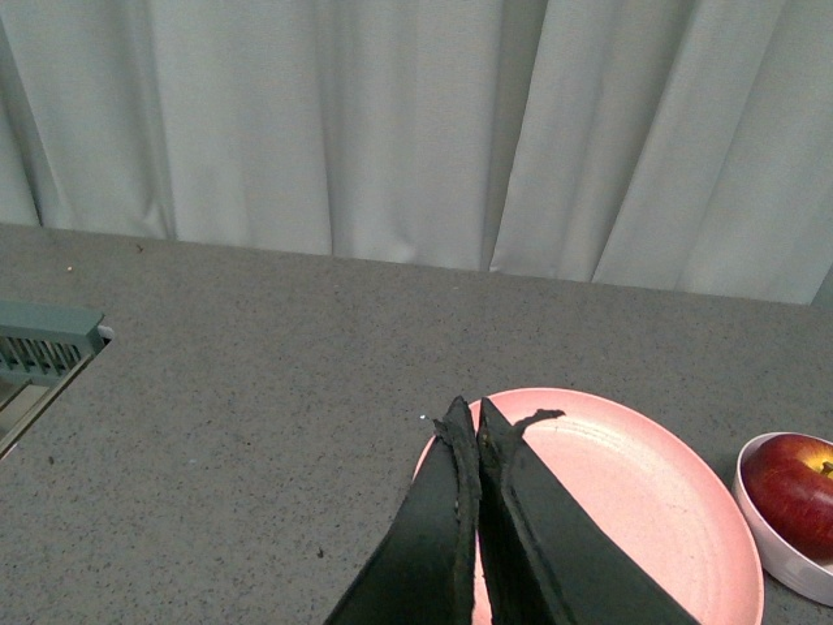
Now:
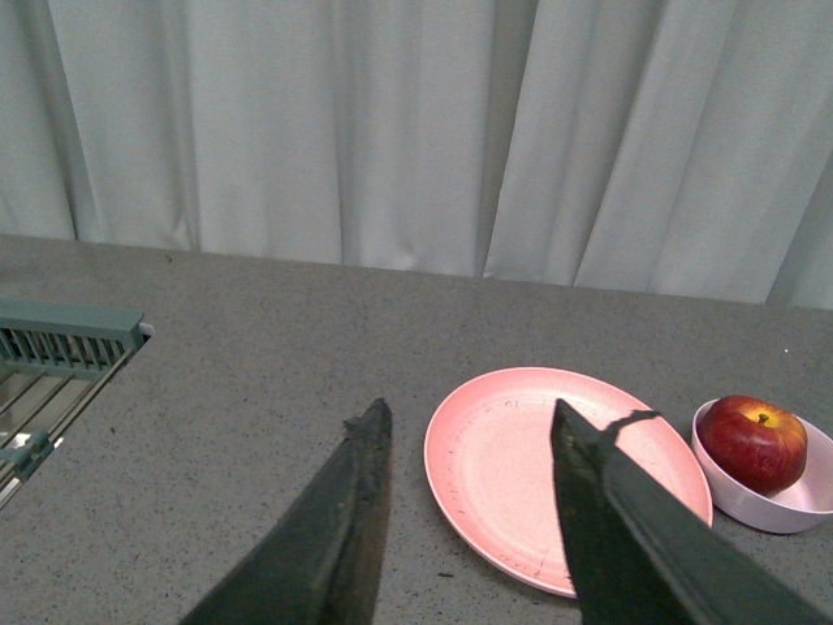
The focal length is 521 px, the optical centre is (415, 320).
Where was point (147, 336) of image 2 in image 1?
[107, 340]
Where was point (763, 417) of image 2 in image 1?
[827, 466]
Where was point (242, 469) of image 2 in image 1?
[197, 512]
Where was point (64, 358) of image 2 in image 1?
[18, 362]
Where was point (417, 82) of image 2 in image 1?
[414, 46]
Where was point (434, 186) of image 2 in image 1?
[434, 169]
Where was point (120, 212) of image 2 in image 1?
[85, 196]
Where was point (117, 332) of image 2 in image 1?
[72, 336]
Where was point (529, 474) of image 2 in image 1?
hidden
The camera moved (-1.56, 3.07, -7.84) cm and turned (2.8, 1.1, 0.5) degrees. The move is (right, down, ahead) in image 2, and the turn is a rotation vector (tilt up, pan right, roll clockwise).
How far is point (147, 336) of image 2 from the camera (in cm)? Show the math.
Same point in image 1: (107, 340)
Lens distortion: small
With the camera's turn undone = (107, 340) rotated by (-2.8, -1.1, -0.5) degrees = (93, 369)
Shift in x = 93 − 147 = -54 px
Pixels from centre = 93 − 415 = -322 px
Depth = (focal length × move right − pixels from centre × move ahead) ÷ shift = (521 × (-1.56) − (-322) × (-7.84)) ÷ (-54) = (-812.76 − 2524.48) ÷ (-54) = -3337.24 ÷ (-54) = 61.8 cm
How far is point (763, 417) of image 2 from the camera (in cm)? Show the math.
Same point in image 1: (827, 466)
Lens distortion: small
With the camera's turn undone = (827, 466) rotated by (-2.8, -1.1, -0.5) degrees = (818, 488)
Shift in y = 488 − 417 = 71 px
Pixels from centre = 488 − 320 = 168 px
Depth = (focal length × move down − pixels from centre × move ahead) ÷ shift = (521 × 3.07 − 168 × (-7.84)) ÷ 71 = (1599.47 − (-1317.12)) ÷ 71 = 2916.59 ÷ 71 = 41.1 cm
